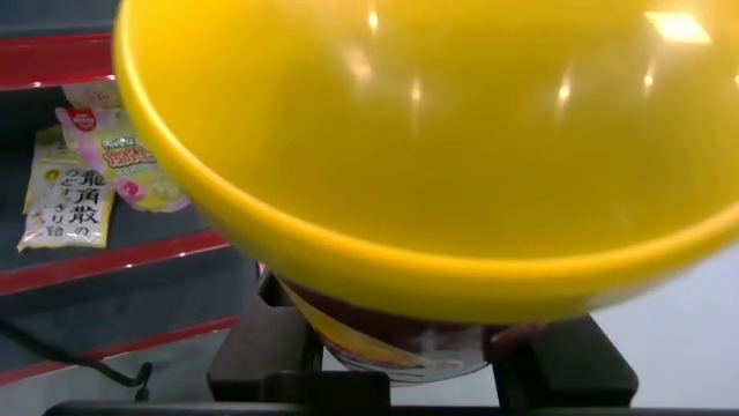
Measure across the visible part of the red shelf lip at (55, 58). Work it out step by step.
Physical size ≈ 4.1 cm
Opposite edges: (54, 37), (57, 84)
Size in pixels = √((57 − 54)² + (84 − 37)²) = 47 px
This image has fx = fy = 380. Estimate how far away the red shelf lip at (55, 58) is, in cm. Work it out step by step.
Distance from the camera = focal length × physical size ÷ size in pixels = 380 × 4.1 ÷ 47 = 33.1 cm
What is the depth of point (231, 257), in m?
1.064
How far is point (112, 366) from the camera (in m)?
1.022
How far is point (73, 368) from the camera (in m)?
0.976
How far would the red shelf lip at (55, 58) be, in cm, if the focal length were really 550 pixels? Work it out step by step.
Distance from the camera = focal length × physical size ÷ size in pixels = 550 × 4.1 ÷ 47 = 48.0 cm
